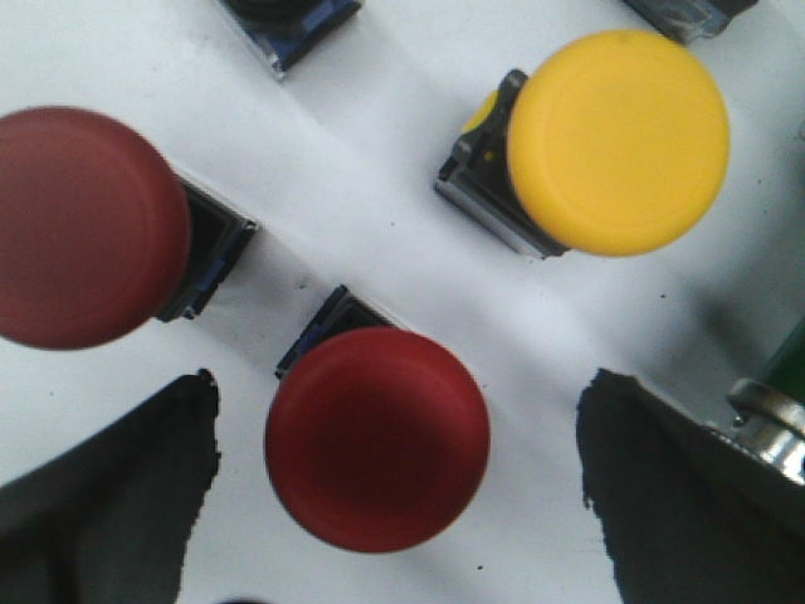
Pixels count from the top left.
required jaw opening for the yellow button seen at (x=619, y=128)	3.8 centimeters
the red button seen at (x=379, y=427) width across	3.8 centimeters
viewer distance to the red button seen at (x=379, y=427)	10.3 centimeters
